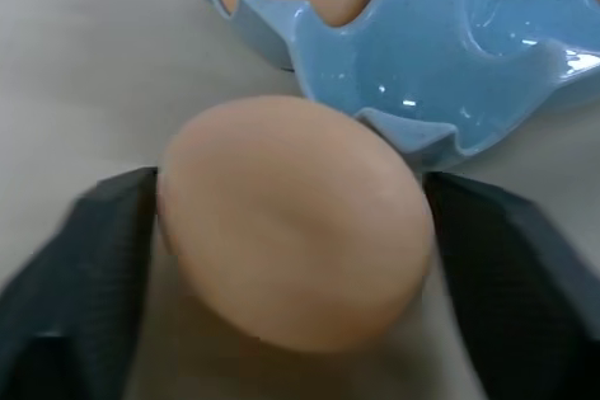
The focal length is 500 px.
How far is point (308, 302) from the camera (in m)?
0.073
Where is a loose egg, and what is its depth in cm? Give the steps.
Position in the image: (290, 219)
Opposite edges: (169, 144), (412, 296)
Apparent size = √((412 − 169)² + (296 − 144)²) = 287 px
Real size ≈ 4.7 cm
Depth = focal length × real size ÷ apparent size = 500 × 4.7 ÷ 287 = 8.2 cm
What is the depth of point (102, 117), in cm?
13.7
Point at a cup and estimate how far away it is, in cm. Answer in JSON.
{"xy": [427, 94], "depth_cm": 11.8}
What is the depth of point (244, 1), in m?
0.115
